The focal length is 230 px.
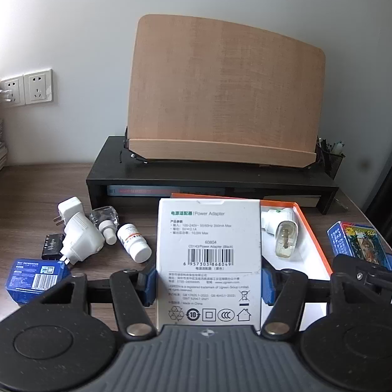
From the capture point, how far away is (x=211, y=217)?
124 mm

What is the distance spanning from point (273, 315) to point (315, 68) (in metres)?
0.506

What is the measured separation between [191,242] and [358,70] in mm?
708

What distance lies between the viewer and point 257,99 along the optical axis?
0.408m

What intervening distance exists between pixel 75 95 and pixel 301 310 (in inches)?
22.88

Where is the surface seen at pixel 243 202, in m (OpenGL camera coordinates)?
(0.026, -0.003, -0.125)

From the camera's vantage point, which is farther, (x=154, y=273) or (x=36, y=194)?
(x=36, y=194)

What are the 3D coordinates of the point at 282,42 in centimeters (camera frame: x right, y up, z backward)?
(16.7, 30.8, -37.0)

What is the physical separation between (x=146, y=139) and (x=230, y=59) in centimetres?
21.2

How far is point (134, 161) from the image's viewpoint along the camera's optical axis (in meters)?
0.416

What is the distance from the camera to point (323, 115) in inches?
22.07

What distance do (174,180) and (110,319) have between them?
0.764 ft

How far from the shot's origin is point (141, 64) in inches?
14.15

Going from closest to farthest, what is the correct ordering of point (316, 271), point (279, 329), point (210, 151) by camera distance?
point (279, 329) → point (316, 271) → point (210, 151)

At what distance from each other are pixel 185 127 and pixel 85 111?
0.271 m

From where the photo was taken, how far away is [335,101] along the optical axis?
1.767 ft

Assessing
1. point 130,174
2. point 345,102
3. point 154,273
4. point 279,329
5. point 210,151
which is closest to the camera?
point 279,329

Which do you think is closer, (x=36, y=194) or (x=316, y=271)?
(x=316, y=271)

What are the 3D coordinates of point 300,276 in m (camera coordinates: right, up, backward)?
(0.047, -0.036, -0.093)

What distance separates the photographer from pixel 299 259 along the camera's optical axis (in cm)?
34.8

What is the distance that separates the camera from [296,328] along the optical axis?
5.8cm

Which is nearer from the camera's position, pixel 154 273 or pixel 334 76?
pixel 154 273

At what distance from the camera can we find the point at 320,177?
1.481ft
